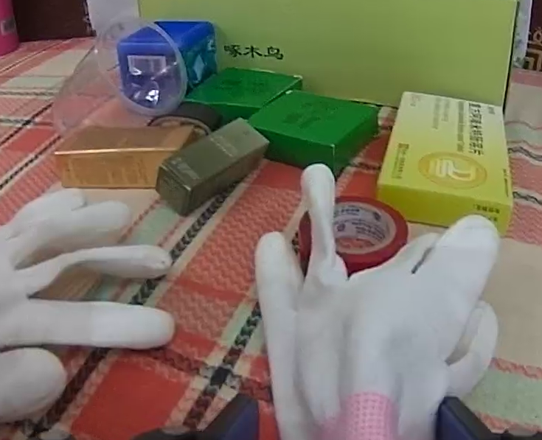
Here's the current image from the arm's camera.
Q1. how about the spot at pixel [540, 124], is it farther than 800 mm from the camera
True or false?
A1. False

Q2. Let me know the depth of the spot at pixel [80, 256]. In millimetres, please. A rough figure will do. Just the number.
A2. 222

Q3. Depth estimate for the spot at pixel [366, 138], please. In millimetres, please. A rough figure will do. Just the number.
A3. 325

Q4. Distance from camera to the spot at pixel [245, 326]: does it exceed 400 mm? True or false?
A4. False

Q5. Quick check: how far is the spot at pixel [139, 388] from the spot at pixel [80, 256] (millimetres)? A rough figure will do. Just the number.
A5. 65

